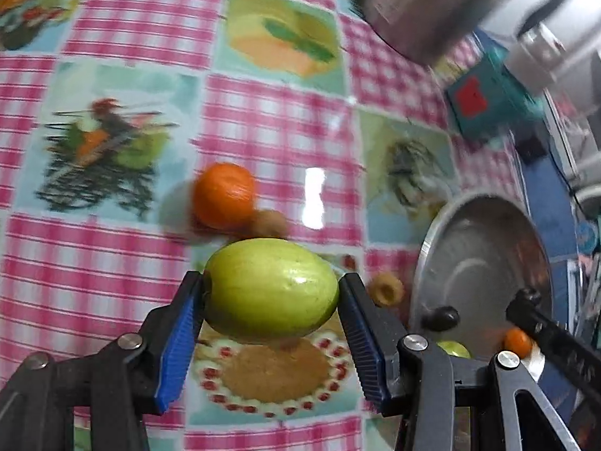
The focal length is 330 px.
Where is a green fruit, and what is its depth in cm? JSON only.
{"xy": [271, 289], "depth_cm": 10.1}
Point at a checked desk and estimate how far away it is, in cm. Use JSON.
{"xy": [135, 20], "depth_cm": 22.7}
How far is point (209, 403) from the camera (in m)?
0.16
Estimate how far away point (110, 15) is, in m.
0.22
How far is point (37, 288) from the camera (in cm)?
15.4
